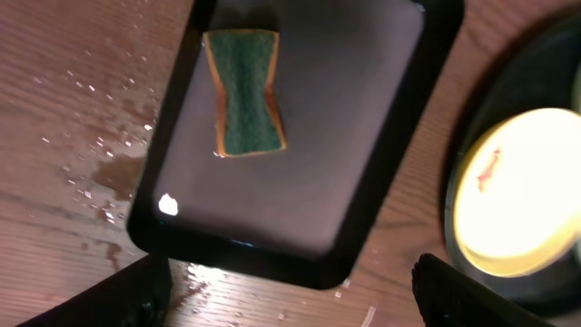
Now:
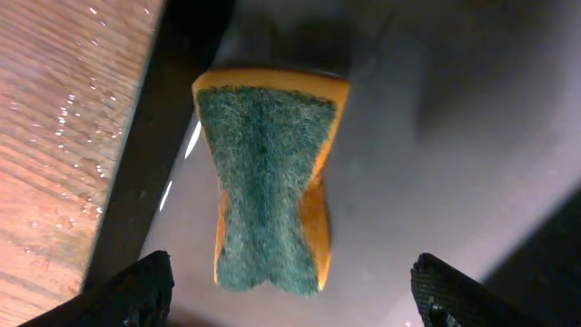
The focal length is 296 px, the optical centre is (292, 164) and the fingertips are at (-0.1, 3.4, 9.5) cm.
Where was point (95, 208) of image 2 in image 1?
[129, 136]
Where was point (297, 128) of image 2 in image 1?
[258, 47]
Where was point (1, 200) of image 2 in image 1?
[59, 140]
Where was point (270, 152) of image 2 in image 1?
[246, 65]
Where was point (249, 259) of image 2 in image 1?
[241, 132]
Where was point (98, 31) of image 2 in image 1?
[138, 19]
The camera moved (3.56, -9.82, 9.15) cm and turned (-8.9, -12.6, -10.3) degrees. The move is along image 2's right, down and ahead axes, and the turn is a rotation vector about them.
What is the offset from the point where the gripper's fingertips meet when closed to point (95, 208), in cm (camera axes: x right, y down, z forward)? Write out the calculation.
Match in image 1: (129, 136)
Lens distortion: small
Corrected for the turn = (129, 136) rotated by (8.9, 12.6, 10.3) degrees = (213, 71)
Shift in y = 71 - 208 = -137 px
Pixels from centre = 71 - 164 = -93 px
Depth = (focal length * move down - pixels from centre * move ahead) / shift = (296 * (-9.82) - (-93) * 9.15) / (-137) = (-2906.72 - (-850.95)) / (-137) = -2055.77 / (-137) = 15.0 cm
Right of the camera = (x - centre x) * depth / focal length = (95 - 292) * 15.0 / 296 = -10.0 cm
Down from the camera = (y - centre y) * depth / focal length = (208 - 164) * 15.0 / 296 = 2.2 cm
From the fingertips = (right, down, depth) - fingertips = (-10.0, 2.2, 15.0) - (-0.1, 3.4, 9.5) = (-9.9, -1.2, 5.5) cm
If I closed now, would that point be between the fingertips? no
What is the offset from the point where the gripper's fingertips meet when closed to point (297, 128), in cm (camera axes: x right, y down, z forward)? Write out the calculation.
Match in image 1: (258, 47)
Lens distortion: small
Corrected for the turn = (258, 47) rotated by (8.9, 12.6, 10.3) degrees = (351, -10)
Shift in y = -10 - 128 = -138 px
Pixels from centre = -10 - 164 = -174 px
Depth = (focal length * move down - pixels from centre * move ahead) / shift = (296 * (-9.82) - (-174) * 9.15) / (-138) = (-2906.72 - (-1592.1)) / (-138) = -1314.62 / (-138) = 9.5 cm
Right of the camera = (x - centre x) * depth / focal length = (297 - 292) * 9.5 / 296 = 0.2 cm
Down from the camera = (y - centre y) * depth / focal length = (128 - 164) * 9.5 / 296 = -1.2 cm
From the fingertips = (right, down, depth) - fingertips = (0.2, -1.2, 9.5) - (-0.1, 3.4, 9.5) = (0.3, -4.6, 0.0) cm
If I closed now, would that point be between the fingertips? no
